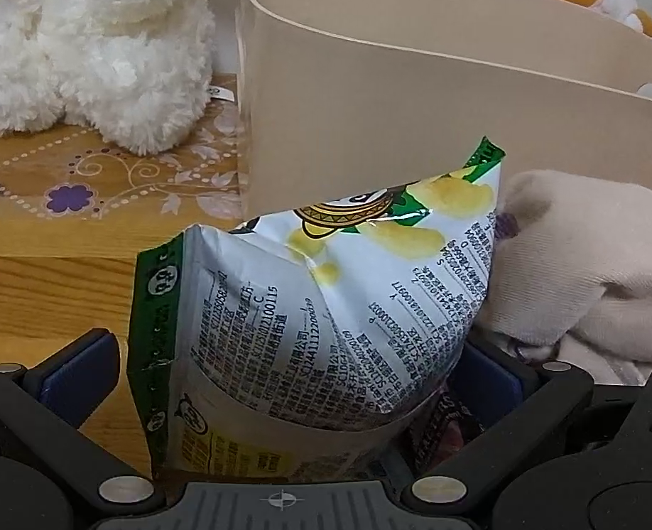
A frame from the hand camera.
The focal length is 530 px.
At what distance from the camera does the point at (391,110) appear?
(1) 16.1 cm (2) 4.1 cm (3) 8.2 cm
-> (1)
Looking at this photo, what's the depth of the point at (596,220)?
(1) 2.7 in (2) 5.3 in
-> (2)
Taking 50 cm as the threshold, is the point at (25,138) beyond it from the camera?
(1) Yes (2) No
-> (2)
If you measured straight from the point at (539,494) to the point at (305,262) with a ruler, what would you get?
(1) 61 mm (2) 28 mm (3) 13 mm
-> (1)
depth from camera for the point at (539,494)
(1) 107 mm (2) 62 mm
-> (2)
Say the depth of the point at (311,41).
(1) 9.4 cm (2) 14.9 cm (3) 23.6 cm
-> (2)
